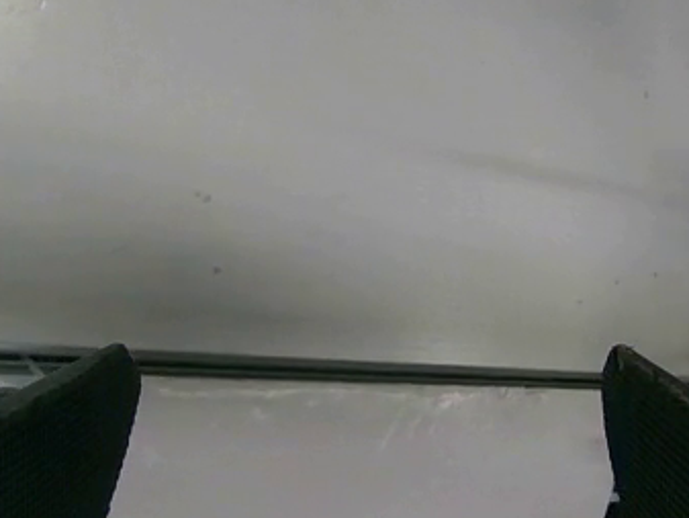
depth of pixel column 328, row 347 - 466 mm
pixel column 344, row 158 distance from viewpoint - 442 mm
camera-to-pixel column 577, row 95 distance - 500 mm
